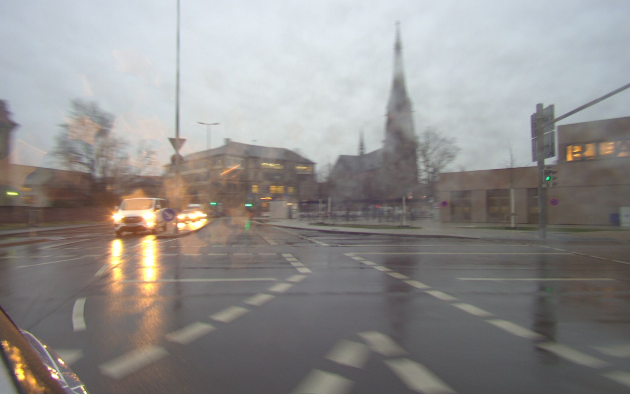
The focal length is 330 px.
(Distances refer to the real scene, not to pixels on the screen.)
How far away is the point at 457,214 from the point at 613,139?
39.2ft

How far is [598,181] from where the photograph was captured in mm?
23811

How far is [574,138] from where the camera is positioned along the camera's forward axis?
2470cm

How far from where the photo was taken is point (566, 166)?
24950 mm

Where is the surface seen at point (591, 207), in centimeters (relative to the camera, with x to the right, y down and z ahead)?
(2059, 81, 2396)

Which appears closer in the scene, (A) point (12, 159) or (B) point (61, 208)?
(B) point (61, 208)

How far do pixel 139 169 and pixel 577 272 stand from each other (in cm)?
6759

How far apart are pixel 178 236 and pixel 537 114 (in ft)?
59.8

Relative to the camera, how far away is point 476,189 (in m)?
29.1

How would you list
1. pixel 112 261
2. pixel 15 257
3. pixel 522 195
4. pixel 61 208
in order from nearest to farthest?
pixel 112 261 < pixel 15 257 < pixel 522 195 < pixel 61 208

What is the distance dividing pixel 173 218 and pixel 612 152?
2950 centimetres

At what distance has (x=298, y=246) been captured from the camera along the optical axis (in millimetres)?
10929

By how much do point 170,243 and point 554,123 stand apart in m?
17.3

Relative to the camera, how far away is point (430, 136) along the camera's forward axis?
77.8 meters

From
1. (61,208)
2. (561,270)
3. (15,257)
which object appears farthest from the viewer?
(61,208)

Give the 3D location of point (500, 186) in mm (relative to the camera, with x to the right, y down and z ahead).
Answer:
(16164, -817, 27857)

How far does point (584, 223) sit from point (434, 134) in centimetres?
5283

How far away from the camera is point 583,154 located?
24335mm

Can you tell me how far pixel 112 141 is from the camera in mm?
74751

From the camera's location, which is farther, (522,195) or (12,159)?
(12,159)

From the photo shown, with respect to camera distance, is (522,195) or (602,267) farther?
(522,195)

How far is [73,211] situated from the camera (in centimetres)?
5010

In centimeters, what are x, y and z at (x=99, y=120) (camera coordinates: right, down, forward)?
(-4047, -1409, 6305)
